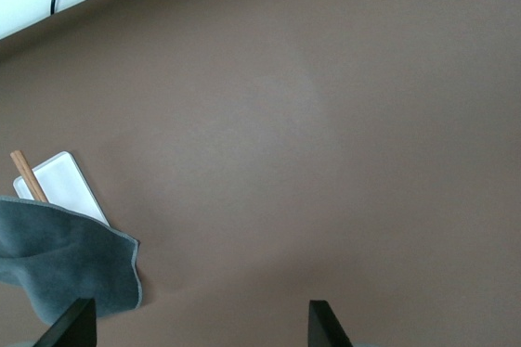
the towel at (x=57, y=263) left/right of gripper ... left
the towel at (x=57, y=263) distance along gripper axis ... 269 mm
